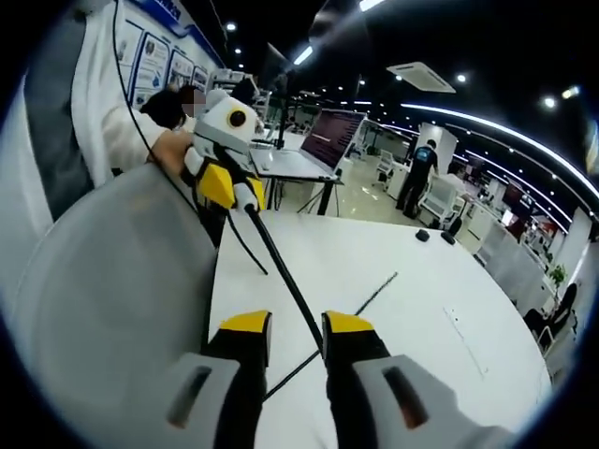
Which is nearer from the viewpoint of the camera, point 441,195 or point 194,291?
point 194,291

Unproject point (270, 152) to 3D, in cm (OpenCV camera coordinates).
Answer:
(-12.2, -31.6, 80.3)

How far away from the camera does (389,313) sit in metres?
0.378

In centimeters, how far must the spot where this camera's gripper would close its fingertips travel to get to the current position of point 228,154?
18.8

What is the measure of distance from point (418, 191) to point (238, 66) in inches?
182.93

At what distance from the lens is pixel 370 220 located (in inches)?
103.77

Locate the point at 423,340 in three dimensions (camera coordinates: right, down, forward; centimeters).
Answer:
(27.4, 25.3, 31.8)

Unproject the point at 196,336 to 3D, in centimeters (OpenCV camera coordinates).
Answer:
(-16.8, 18.0, 25.2)

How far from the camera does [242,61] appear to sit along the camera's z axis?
3.203 meters

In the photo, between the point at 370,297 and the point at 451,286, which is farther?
the point at 451,286

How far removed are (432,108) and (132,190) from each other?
5.448m

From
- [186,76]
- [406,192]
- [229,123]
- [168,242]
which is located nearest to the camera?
[229,123]

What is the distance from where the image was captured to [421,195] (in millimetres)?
2913

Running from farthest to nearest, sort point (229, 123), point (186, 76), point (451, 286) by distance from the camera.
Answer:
point (186, 76) > point (451, 286) > point (229, 123)

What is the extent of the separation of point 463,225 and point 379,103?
155.43 inches

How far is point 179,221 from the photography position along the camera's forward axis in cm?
30.6

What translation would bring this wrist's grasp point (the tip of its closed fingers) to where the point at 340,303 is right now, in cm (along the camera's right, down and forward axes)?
(8.1, 10.1, 25.9)

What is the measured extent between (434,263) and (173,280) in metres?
0.792

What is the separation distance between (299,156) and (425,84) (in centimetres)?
326.6

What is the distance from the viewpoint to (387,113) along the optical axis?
15.454 ft

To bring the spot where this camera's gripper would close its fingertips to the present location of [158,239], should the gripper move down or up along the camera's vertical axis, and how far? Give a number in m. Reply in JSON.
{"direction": "up", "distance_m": 0.040}

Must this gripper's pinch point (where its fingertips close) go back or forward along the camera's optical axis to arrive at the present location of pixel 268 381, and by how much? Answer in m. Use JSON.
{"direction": "forward", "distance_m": 0.093}

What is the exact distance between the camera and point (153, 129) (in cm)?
23.3

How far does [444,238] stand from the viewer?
84.0cm

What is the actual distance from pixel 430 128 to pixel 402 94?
64.91 inches

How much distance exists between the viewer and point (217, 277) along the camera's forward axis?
36.8 centimetres

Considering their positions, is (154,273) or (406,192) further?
(406,192)
